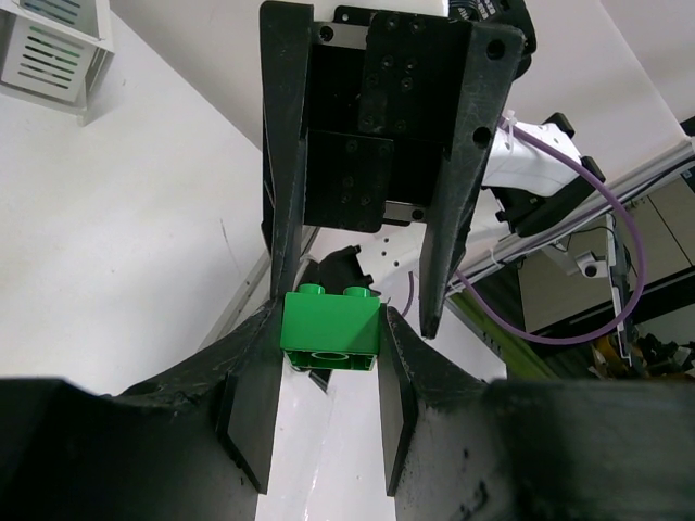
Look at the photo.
How much farther from the camera is pixel (194, 201) than pixel (232, 408) (inches)? -> 22 inches
Guess how far pixel (24, 357) is from the lens. Report lengths in inches. -> 16 inches
Which of pixel (229, 203) and pixel (567, 308) is the camera farther from? -> pixel (567, 308)
